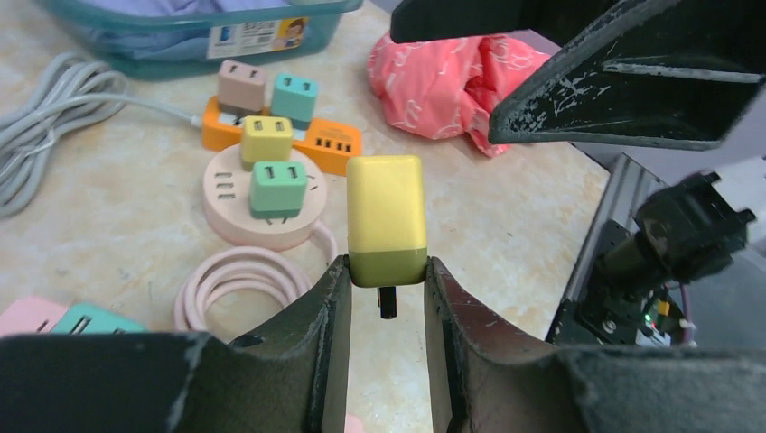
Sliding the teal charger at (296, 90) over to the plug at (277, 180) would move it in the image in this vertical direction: down.
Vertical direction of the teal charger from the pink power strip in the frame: up
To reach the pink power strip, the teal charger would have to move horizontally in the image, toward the left.
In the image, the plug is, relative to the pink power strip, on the right.
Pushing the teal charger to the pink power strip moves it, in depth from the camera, closer
